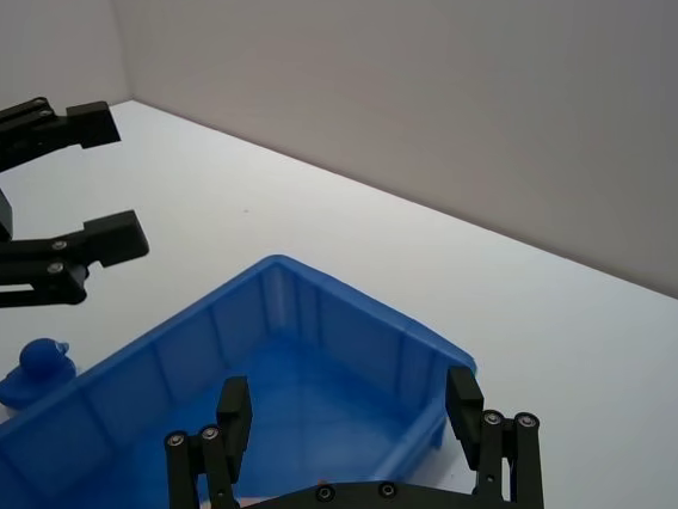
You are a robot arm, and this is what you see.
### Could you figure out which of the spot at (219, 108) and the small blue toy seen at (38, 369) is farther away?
spot at (219, 108)

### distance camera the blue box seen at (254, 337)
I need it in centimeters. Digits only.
37.3

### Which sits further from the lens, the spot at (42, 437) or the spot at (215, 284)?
spot at (215, 284)

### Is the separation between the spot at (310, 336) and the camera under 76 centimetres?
Yep.

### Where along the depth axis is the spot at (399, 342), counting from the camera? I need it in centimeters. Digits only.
30.8

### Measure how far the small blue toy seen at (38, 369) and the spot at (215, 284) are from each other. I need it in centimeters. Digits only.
16.6

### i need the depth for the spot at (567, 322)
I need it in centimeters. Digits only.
40.4

